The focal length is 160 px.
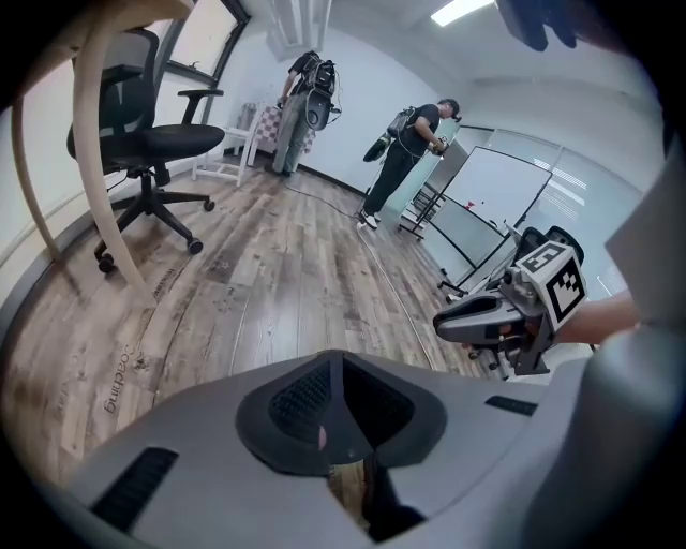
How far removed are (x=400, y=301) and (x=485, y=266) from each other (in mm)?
1157

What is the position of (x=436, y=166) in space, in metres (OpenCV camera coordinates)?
(2.027, -2.261, 2.678)

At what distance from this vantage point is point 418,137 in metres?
1.14

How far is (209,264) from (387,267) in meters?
1.17

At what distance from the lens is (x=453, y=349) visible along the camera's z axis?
0.92 metres

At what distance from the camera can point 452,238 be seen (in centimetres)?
174.9

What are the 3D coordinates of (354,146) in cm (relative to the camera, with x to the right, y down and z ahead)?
(25.9, -217.2, 228.5)

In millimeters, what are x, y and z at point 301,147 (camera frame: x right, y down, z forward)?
(-470, -1633, 1715)

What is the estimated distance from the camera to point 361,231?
1.59 m

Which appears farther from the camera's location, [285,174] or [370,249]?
[285,174]

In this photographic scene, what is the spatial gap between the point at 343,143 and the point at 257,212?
2260 millimetres

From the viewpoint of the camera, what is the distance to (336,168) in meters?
2.54

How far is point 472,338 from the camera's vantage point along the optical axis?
0.14 metres

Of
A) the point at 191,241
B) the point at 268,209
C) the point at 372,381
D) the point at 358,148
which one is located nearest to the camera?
the point at 372,381

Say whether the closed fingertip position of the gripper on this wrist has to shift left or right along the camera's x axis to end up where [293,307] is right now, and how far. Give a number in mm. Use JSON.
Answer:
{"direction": "left", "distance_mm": 189}

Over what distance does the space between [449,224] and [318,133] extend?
2406 mm

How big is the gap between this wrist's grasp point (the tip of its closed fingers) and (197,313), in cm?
56.0

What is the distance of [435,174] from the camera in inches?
110.13

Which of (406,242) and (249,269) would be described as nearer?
(249,269)

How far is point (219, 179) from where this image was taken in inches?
42.57

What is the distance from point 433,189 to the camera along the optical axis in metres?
3.03

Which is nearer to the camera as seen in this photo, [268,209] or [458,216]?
[268,209]

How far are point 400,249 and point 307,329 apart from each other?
154.2 centimetres

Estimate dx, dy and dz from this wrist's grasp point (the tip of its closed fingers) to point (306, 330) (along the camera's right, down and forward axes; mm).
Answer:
(-129, 151, 465)

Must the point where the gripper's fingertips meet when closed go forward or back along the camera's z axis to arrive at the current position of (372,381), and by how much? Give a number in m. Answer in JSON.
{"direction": "back", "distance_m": 0.034}

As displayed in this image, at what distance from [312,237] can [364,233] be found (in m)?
0.71

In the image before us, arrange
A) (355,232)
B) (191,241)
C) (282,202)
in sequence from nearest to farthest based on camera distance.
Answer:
1. (191,241)
2. (282,202)
3. (355,232)
